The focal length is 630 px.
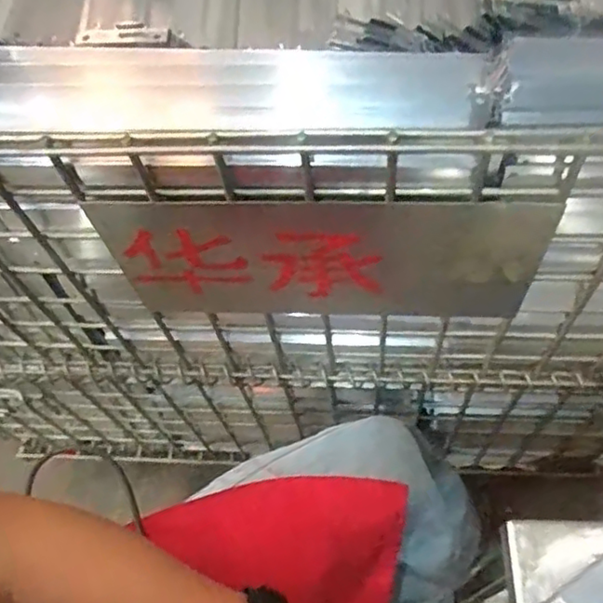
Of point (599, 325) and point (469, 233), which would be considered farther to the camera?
point (599, 325)

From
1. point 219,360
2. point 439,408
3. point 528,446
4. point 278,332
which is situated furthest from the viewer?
point 528,446

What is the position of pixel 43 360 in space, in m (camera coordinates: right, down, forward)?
(-0.275, 0.063, 0.668)

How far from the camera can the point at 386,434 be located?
24.15 inches

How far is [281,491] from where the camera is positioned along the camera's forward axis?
0.529m

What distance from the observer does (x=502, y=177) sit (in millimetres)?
370

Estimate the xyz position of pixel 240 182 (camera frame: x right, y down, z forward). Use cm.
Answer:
(-3.8, -7.4, 39.0)

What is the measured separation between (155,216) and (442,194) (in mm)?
184

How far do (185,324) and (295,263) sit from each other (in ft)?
0.544

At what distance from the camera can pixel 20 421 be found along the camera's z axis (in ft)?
2.898

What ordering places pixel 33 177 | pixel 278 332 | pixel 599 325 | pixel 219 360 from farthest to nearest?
1. pixel 219 360
2. pixel 278 332
3. pixel 599 325
4. pixel 33 177

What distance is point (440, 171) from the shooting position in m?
0.371

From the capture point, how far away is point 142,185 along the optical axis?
1.315 feet

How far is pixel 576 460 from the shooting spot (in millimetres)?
877

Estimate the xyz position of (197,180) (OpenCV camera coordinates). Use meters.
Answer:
(-0.066, -0.077, 0.398)

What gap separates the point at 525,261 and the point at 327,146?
6.53 inches

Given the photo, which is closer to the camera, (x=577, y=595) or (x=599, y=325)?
(x=577, y=595)

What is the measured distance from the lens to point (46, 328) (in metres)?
0.635

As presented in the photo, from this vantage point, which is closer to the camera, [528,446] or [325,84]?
[325,84]

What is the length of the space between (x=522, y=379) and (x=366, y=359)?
0.155 metres

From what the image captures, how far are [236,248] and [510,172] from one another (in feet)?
0.613

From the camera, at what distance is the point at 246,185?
392 millimetres

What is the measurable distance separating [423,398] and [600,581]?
0.307 meters
